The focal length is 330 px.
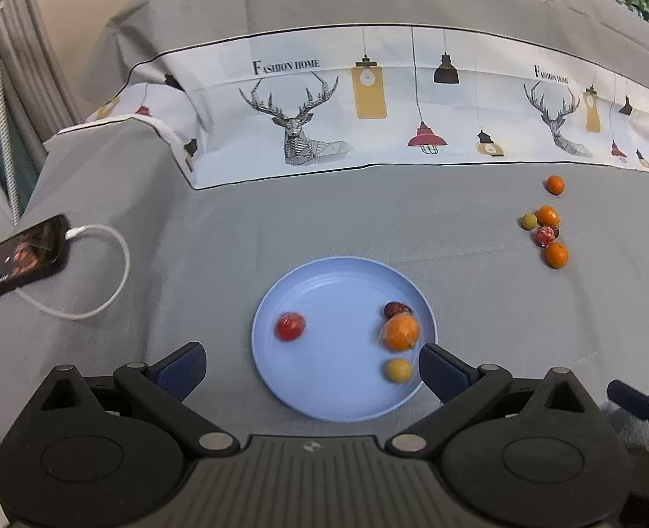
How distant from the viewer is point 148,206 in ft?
1.283

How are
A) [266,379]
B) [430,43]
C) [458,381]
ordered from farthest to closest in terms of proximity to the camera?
[430,43]
[266,379]
[458,381]

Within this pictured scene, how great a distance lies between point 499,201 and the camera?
493 mm

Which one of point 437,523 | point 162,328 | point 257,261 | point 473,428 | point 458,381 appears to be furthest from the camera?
point 257,261

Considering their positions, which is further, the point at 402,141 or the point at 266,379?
the point at 402,141

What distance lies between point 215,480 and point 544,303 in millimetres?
451

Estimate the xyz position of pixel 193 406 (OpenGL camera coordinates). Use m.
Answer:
(-0.142, -0.156, -0.315)

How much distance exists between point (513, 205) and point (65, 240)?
2.062 ft

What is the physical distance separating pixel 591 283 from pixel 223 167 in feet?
2.165

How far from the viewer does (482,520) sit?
36 millimetres

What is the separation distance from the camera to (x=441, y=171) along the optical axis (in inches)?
21.46

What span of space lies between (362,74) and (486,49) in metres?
0.283

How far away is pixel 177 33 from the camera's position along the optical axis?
464mm

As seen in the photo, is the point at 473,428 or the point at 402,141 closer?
the point at 473,428

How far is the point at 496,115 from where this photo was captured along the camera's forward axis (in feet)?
1.952

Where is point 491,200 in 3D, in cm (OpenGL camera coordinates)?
(28.1, 10.7, -49.4)

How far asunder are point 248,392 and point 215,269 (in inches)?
7.18

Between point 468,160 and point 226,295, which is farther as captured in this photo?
point 468,160

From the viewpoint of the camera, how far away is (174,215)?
1.550ft

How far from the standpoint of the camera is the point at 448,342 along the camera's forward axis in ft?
1.151

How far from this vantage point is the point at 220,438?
0.197 feet

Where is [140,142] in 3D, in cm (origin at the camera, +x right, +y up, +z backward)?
(-26.8, 17.8, -40.2)

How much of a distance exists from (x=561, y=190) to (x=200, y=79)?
2.327 feet
